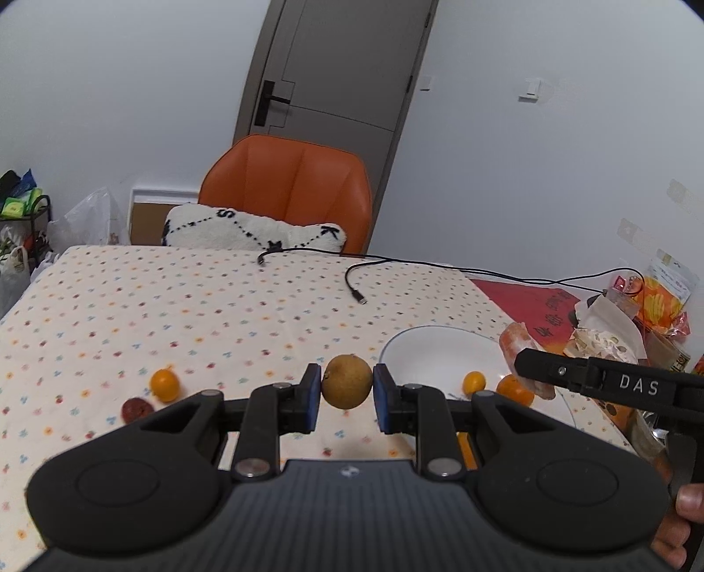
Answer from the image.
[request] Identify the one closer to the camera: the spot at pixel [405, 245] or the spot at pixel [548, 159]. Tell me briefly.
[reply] The spot at pixel [548, 159] is the nearer one.
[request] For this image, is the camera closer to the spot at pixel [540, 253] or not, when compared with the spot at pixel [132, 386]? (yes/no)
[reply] No.
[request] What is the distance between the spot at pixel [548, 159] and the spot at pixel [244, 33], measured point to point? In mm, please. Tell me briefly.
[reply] Estimated: 1444 mm.
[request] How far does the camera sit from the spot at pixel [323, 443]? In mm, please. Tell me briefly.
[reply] I'd estimate 227 mm.
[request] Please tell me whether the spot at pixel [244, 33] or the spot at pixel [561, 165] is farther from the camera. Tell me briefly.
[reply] The spot at pixel [244, 33] is the farther one.
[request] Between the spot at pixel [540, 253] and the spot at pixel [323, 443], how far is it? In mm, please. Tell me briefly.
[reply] About 1005 mm, straight-line.
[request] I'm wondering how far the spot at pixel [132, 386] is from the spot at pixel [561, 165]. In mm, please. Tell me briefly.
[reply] That's roughly 1184 mm.
